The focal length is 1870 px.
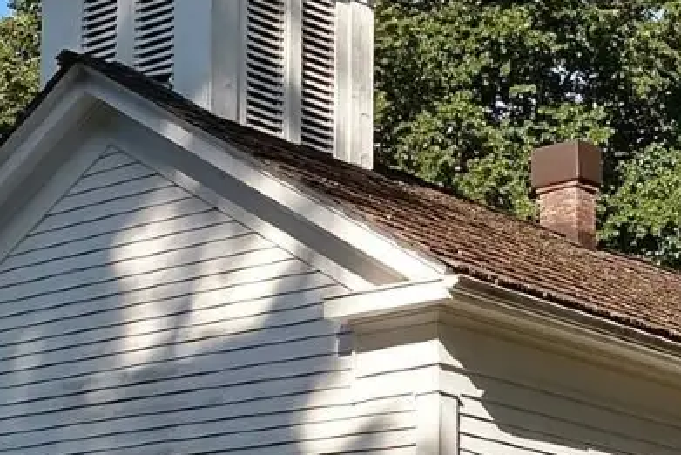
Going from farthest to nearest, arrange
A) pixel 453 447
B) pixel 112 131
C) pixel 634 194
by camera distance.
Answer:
pixel 634 194, pixel 112 131, pixel 453 447

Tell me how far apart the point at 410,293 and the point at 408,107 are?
63.7 feet

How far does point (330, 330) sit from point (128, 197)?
105 inches

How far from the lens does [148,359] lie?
48.8 ft

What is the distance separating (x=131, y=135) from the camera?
15572 mm

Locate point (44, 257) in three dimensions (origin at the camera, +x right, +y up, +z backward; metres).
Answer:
(-2.55, -0.25, -16.04)

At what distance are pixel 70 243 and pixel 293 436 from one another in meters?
3.21

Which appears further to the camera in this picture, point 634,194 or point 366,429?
point 634,194

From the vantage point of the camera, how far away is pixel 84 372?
605 inches

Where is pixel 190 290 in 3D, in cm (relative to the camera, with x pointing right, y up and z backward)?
(-118, -49, -1475)

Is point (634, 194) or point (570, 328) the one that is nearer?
point (570, 328)

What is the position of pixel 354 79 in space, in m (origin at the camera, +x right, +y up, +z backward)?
(0.14, 1.49, -18.99)

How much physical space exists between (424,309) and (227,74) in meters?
5.02

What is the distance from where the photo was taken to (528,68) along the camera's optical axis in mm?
32296

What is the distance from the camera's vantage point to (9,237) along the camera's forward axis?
16.4 metres

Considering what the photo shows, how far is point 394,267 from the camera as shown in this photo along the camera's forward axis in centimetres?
1301

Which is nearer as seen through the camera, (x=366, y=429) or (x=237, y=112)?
(x=366, y=429)

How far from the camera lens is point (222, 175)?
48.1ft

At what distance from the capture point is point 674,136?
32.7 m

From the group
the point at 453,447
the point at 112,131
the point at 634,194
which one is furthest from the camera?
the point at 634,194

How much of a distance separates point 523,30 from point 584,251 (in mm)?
12042

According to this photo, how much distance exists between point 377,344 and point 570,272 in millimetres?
3039

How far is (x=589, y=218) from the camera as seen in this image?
2057 centimetres
